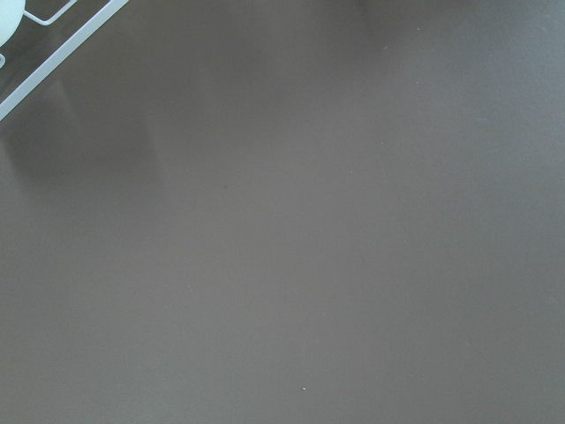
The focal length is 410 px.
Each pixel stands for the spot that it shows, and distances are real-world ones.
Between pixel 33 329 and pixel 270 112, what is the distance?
0.902ft

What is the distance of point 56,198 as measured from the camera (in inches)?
13.70

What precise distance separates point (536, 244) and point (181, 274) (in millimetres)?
300

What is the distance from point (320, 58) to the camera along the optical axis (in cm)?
34.2

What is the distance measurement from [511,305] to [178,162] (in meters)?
0.305

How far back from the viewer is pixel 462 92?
0.341 metres

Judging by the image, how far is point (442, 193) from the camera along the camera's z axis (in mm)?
344

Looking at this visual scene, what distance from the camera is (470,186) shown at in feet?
1.126

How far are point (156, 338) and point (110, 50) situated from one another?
24.6cm

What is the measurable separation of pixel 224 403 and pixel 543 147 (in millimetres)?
344

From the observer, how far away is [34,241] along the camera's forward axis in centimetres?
34.9

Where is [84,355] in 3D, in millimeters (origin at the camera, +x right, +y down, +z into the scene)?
(-170, 121, 351)

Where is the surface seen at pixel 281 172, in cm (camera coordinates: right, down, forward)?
(-0.1, -3.5, 34.5)

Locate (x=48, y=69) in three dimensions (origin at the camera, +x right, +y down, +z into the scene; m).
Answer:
(-0.196, -0.122, 0.343)

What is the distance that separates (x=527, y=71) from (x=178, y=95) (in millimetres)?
291

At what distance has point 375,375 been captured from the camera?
1.141 ft

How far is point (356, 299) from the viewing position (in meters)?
0.347

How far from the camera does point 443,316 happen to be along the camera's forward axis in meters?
0.346
